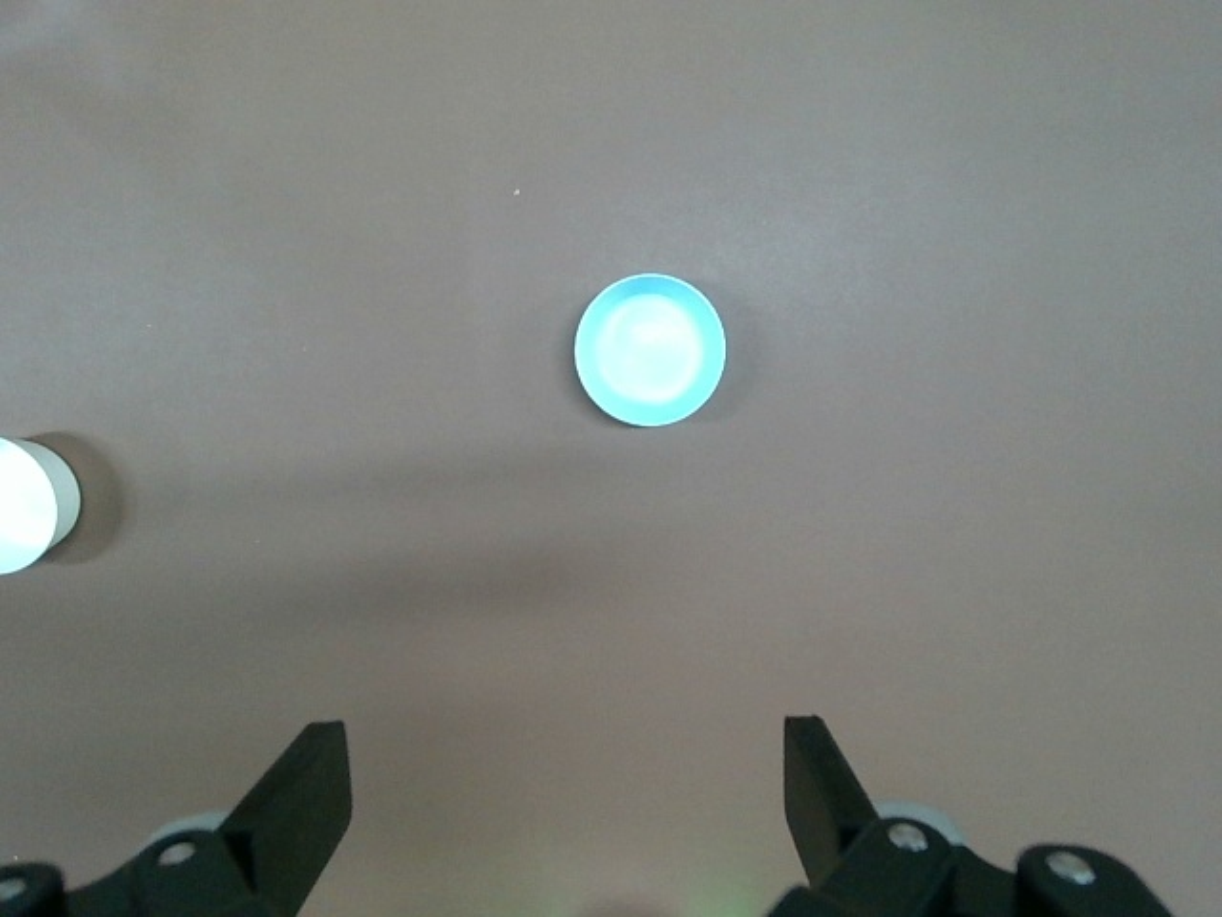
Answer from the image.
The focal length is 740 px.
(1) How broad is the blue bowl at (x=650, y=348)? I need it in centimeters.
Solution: 12.5 centimeters.
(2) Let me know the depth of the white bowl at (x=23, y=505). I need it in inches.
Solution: 23.8 inches.
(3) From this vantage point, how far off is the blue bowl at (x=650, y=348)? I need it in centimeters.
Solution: 62.8 centimeters.
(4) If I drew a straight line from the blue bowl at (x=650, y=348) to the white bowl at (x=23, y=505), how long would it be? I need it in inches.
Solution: 21.1 inches.
